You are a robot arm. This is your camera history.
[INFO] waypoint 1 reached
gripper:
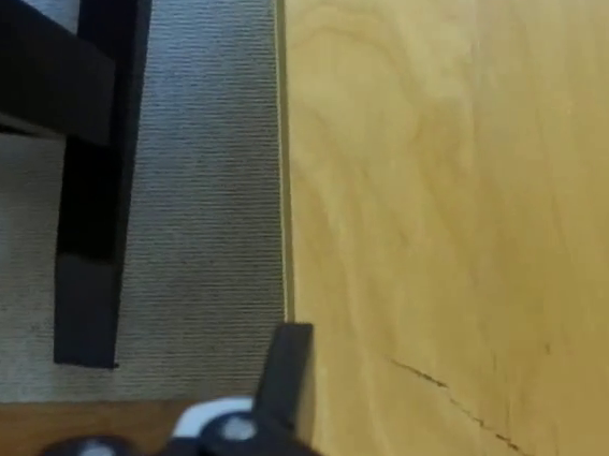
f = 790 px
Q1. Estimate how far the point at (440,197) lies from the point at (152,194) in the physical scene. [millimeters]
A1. 843

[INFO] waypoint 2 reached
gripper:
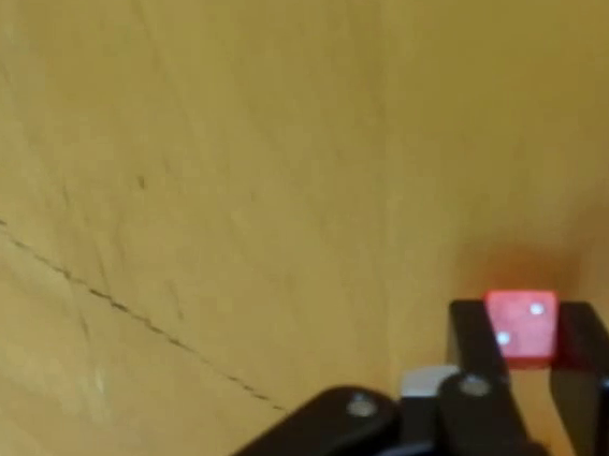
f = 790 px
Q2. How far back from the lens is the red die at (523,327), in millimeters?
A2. 160

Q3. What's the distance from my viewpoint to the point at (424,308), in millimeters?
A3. 182

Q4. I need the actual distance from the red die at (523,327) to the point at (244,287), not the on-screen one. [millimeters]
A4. 66

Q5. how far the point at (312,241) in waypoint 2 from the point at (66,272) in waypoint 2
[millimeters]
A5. 62

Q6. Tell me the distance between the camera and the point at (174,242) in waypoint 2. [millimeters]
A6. 185

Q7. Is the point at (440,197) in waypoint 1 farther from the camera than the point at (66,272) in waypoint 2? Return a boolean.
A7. true

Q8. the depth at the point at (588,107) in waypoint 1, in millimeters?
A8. 271

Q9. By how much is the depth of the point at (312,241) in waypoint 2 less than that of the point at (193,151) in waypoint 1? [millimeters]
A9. 899

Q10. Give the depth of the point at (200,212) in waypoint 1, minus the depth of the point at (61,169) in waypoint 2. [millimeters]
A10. 892

